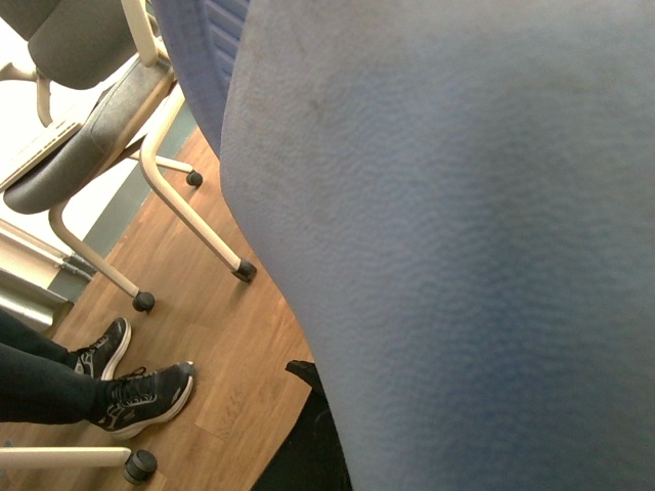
Operator: Would you say pixel (562, 123) lies more than 10 cm from where the camera is? Reply YES or NO.
Robot: NO
Operator: Along the viewing direction, how far away is pixel (509, 99)?
Robot: approximately 7.2 cm
Operator: Tell me the distance from the camera to pixel (533, 58).
Robot: approximately 7.1 cm
Operator: What's the difference between how far pixel (185, 258) is and how far pixel (233, 420) is from the camera?
Robot: approximately 44.1 cm
